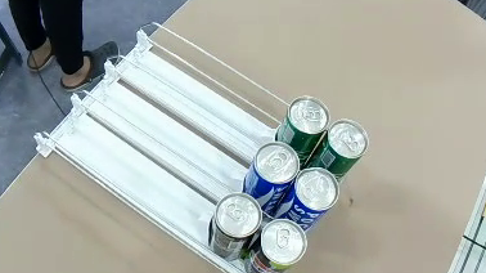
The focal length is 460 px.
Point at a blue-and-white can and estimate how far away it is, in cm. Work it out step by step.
Pixel: (273, 169)
Edge pixels: (252, 163), (288, 186)
Span in pixels = √((288 - 252)² + (186 - 163)²) = 43 px
Real span ≈ 4.8 cm
Depth = focal length × real span / span in pixels = 460 × 4.8 / 43 = 51.3 cm
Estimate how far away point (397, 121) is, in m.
0.730
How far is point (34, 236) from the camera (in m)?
0.580
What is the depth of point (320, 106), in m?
0.548
